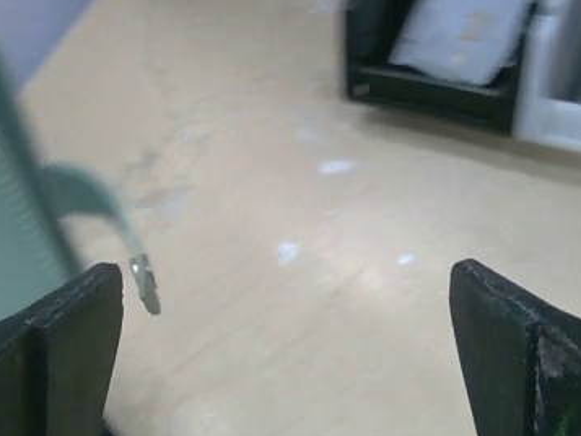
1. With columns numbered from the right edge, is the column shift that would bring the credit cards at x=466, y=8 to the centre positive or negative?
positive
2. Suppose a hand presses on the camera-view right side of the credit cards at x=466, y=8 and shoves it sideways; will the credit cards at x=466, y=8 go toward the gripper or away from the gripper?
toward the gripper
